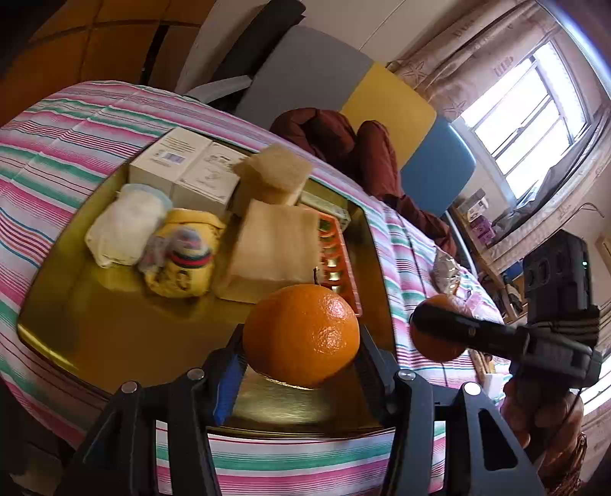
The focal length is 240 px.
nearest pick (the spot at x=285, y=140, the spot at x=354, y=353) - The spot at x=354, y=353.
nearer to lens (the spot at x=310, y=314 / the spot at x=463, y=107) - The spot at x=310, y=314.
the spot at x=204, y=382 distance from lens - 7 cm.
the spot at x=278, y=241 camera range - 18 cm.
